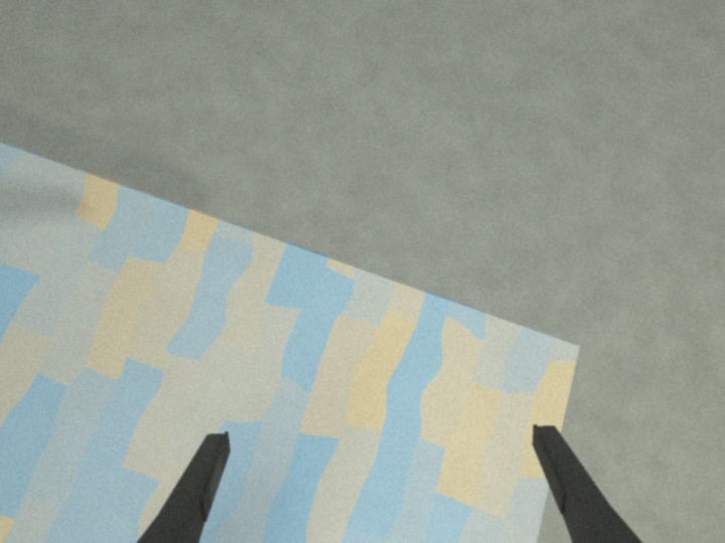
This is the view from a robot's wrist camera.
* **depth to the point at (97, 298):** 337mm
* **the point at (230, 262) z-depth:** 352mm
* **distance from camera to the point at (311, 166):** 1217mm
* **distance from the point at (230, 262) to the point at (311, 166):** 887mm
* **the point at (366, 255) depth:** 1186mm
* **camera depth of the point at (17, 54):** 1194mm
